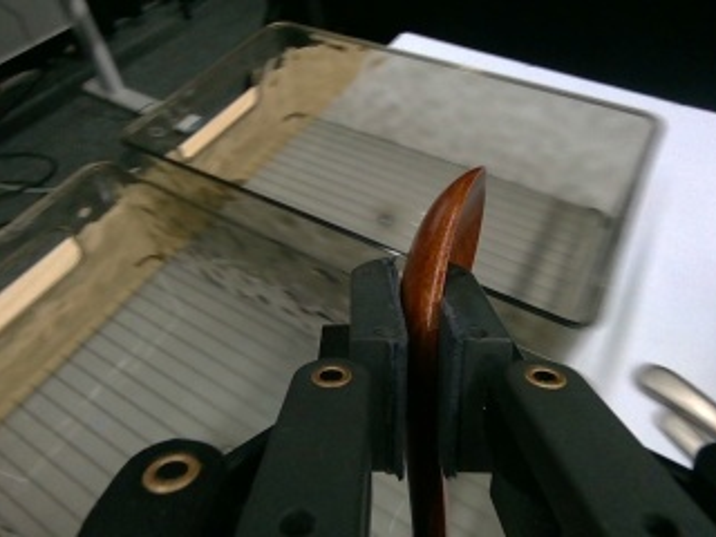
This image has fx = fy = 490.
[request] the depth at the glossy reddish-brown wooden spoon at <444, 240>?
A: 50 mm
B: 95 mm
[reply] B
[request] the depth at point <148, 81>?
A: 1097 mm
B: 1666 mm
C: 2532 mm
[reply] B
[request] the depth at point <674, 88>?
A: 882 mm
B: 483 mm
C: 1612 mm
D: 264 mm
[reply] B
